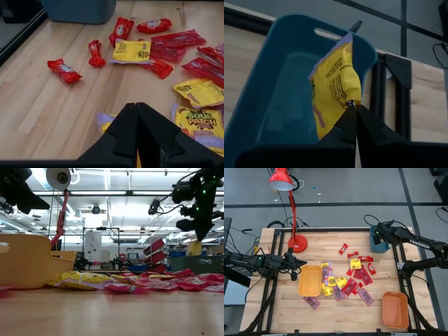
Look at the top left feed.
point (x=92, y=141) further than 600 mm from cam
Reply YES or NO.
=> NO.
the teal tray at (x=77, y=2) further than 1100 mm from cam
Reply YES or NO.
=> NO.
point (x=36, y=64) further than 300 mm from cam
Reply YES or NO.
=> YES.
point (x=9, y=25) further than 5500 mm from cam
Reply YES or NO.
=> NO.
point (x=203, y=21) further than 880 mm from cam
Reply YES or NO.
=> NO.
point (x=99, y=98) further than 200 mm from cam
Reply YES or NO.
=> YES.
